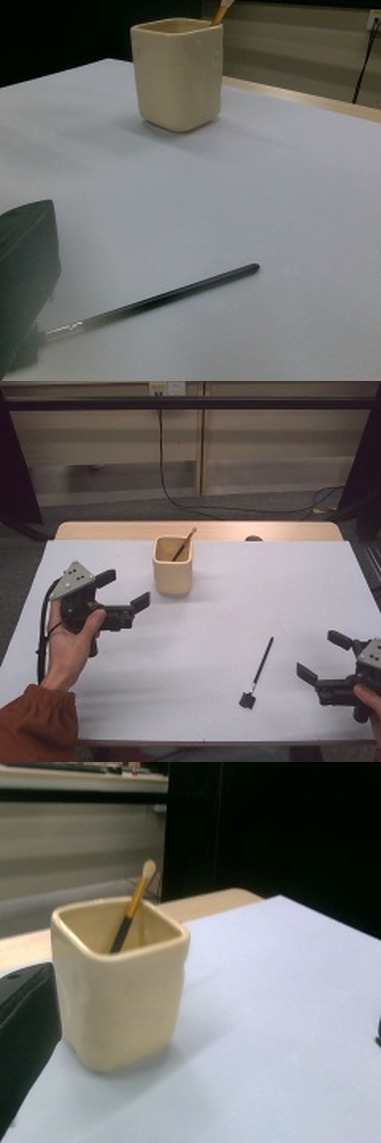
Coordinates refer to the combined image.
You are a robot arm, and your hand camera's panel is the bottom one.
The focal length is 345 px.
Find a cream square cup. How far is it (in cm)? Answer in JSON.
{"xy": [119, 986], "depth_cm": 21.4}
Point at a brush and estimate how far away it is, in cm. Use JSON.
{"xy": [132, 910], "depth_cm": 27.8}
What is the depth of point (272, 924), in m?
0.544
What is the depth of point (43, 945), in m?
0.438
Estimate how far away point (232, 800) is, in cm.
138.0
